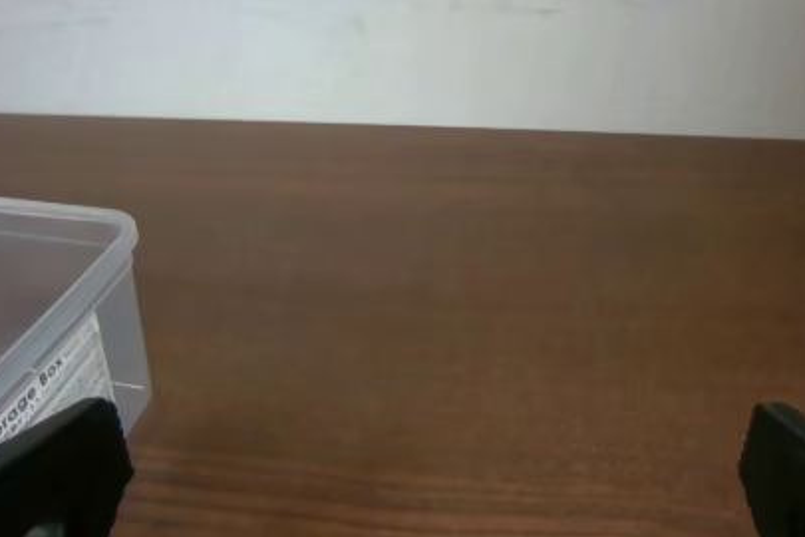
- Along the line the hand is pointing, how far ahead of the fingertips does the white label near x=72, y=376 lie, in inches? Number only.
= 4.7
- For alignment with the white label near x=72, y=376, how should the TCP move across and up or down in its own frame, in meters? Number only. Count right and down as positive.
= -0.134, 0.092
